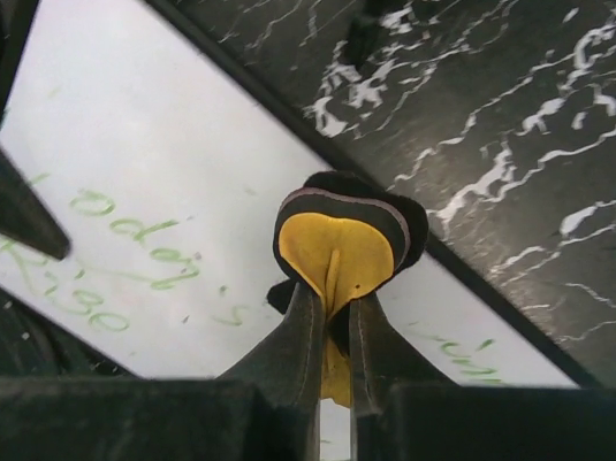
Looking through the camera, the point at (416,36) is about 32.9 centimetres away.
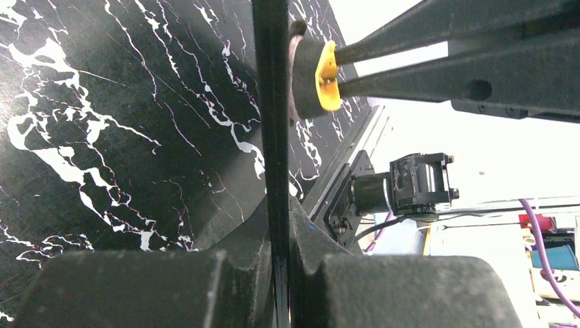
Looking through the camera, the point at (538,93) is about 8.9 centimetres away.
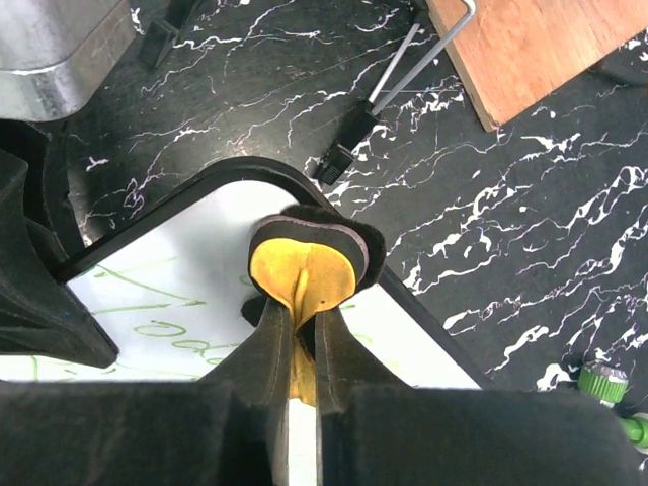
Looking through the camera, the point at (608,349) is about 45.4 centimetres away.
